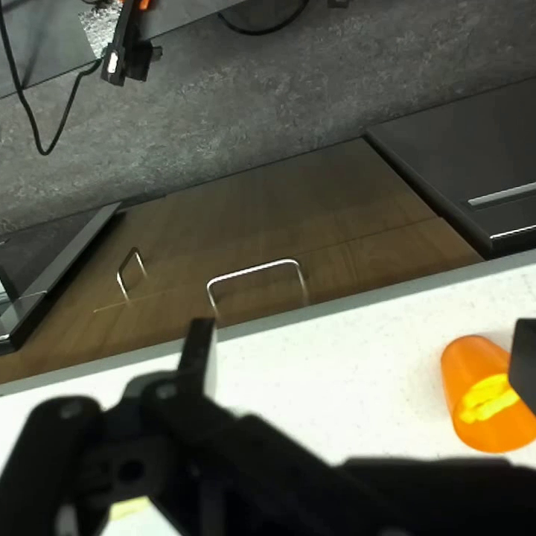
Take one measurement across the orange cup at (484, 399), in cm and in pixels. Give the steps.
Physical span ≈ 9.7 cm
Endpoints: (456, 339), (509, 450)
Span in pixels = √((509 − 456)² + (450 − 339)²) = 123 px
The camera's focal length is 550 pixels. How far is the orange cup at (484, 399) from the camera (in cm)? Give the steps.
Depth = focal length × physical span / span in pixels = 550 × 9.7 / 123 = 43.4 cm
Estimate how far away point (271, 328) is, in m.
0.495
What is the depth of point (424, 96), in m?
1.241
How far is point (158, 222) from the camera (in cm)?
106.5
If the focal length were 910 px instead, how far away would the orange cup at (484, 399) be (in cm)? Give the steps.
Depth = focal length × physical span / span in pixels = 910 × 9.7 / 123 = 71.8 cm
